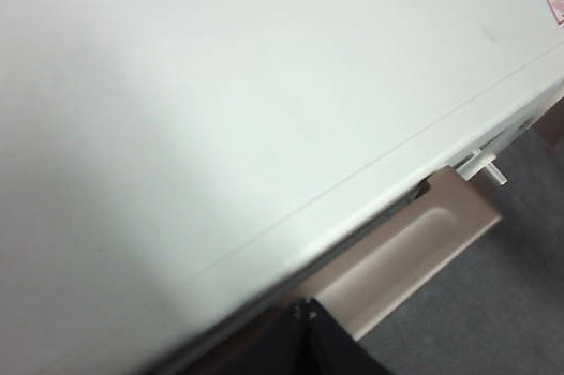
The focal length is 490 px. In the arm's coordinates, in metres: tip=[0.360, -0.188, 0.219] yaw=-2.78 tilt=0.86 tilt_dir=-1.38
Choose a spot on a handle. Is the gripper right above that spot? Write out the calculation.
Handle: at (416, 250)
Spot straight below the gripper: (306, 338)
Error right in the image ≈ 0.038 m
Error up in the image ≈ 0.032 m
Image right, in the arm's axes = (cos(yaw), sin(yaw)) = (cos(-2.78), sin(-2.78)) = (-0.935, -0.354)
Image up, in the arm's axes = (-sin(yaw), cos(yaw)) = (0.354, -0.935)
Move = error right × image right + error up × image up = 0.038 × (-0.935, -0.354) + 0.032 × (0.354, -0.935) = (-0.024, -0.043) m
New position = tip + move = (0.360, -0.188) + (-0.024, -0.043) = (0.336, -0.231) m
Distance to move = √((-0.024)² + (-0.043)²) = 0.049 m
Lined up (within 0.02 m)? 0.049 ≥ 0.02, so no
